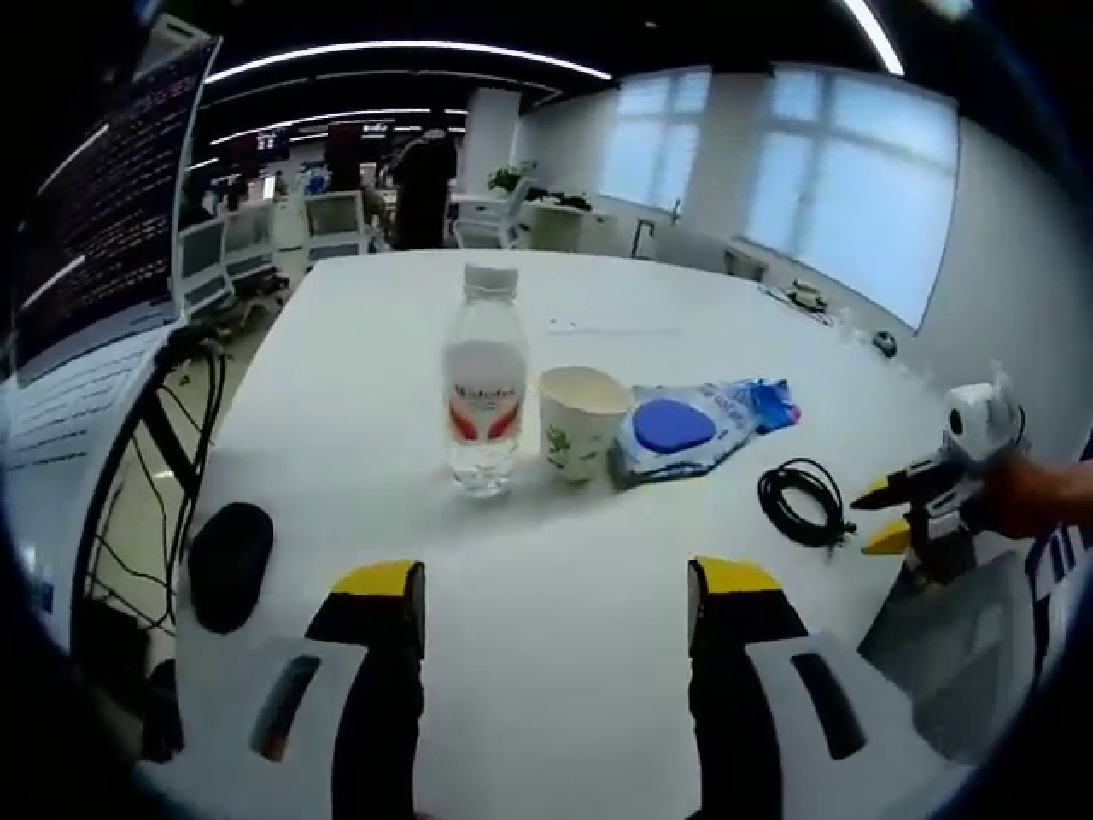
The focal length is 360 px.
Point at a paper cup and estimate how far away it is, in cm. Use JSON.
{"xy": [583, 402], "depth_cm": 27.7}
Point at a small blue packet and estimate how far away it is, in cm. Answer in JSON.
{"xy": [680, 431], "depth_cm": 36.7}
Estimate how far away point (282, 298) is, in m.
2.26
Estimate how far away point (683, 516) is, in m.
0.28
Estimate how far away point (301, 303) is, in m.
0.53
